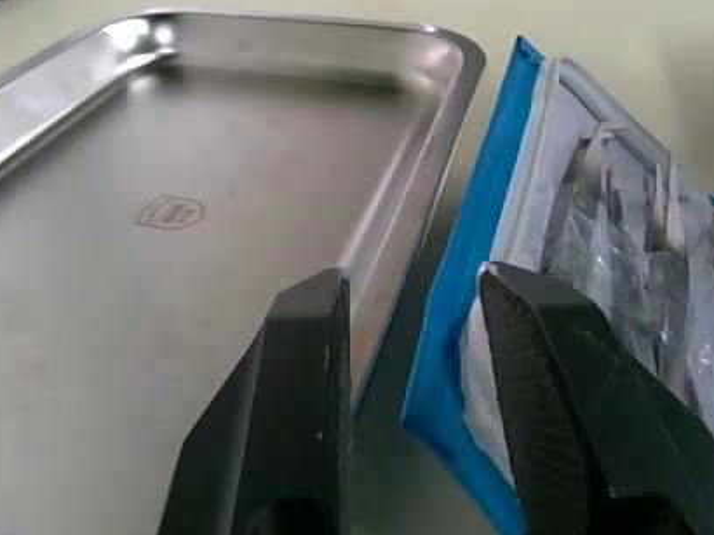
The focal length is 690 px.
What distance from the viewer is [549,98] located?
187mm

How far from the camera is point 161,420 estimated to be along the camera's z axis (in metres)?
0.18

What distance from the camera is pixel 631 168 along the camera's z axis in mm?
204

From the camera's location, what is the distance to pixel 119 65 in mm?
346

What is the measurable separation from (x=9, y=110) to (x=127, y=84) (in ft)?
0.23

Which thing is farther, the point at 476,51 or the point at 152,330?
the point at 476,51

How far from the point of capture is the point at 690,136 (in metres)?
0.29

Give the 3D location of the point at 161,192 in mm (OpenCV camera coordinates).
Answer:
(-77, -30, 269)

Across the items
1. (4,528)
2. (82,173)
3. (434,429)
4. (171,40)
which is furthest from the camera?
(171,40)

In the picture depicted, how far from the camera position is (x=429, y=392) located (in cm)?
10.7

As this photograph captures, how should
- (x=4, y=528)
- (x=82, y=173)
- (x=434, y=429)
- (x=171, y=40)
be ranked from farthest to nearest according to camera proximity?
(x=171, y=40) → (x=82, y=173) → (x=4, y=528) → (x=434, y=429)

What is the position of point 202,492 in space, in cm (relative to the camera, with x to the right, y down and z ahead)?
(-1.4, 2.0, 6.3)

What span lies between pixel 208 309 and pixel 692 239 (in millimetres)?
149

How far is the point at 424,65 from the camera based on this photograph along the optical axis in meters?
0.32

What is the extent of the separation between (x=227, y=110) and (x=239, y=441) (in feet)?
0.90

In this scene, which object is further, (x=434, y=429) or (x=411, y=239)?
(x=411, y=239)

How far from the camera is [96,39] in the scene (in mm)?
335

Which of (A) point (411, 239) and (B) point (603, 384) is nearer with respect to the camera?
(B) point (603, 384)

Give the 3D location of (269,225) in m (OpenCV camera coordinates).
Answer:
(-0.032, -0.015, 0.249)

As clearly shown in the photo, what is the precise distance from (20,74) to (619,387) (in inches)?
11.91

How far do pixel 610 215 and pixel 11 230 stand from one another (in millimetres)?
209

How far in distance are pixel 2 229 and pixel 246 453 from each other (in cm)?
22.8

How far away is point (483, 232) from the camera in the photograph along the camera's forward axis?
5.48 inches
